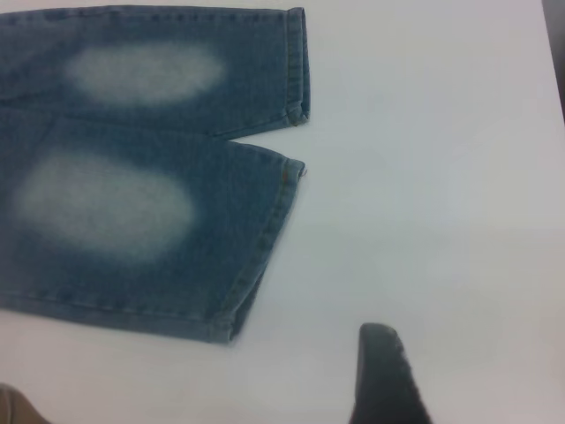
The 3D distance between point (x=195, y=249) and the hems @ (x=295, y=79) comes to 0.21 meters.
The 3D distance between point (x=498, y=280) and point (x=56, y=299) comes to 0.36 meters.
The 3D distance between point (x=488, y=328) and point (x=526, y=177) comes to 0.15 meters.
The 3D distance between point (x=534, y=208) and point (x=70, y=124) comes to 0.45 meters.
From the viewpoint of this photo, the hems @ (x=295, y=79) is 0.56 meters away.
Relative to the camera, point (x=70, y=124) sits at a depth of 0.56 meters.
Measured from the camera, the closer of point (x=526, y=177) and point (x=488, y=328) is point (x=488, y=328).
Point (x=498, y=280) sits 0.43 meters from the camera.
